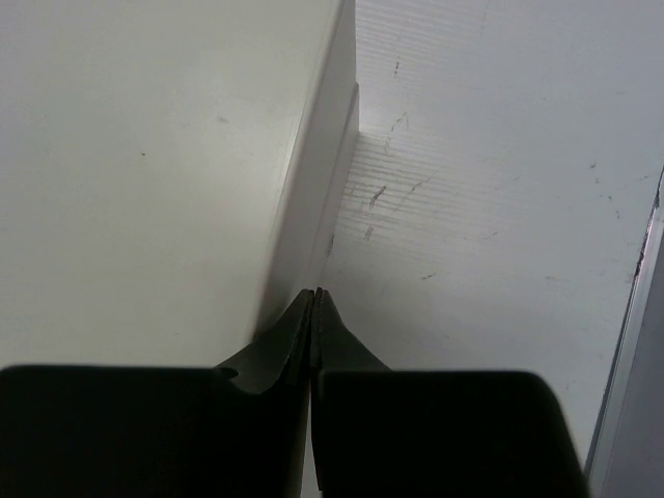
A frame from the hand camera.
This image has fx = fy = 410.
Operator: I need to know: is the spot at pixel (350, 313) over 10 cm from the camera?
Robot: Yes.
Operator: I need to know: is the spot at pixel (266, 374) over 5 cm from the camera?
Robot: Yes.
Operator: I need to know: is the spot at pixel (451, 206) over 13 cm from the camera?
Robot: Yes.
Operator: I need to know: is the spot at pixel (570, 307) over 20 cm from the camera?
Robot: Yes.
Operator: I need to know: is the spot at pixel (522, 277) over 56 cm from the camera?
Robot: No.
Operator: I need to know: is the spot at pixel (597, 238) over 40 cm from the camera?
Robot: No.
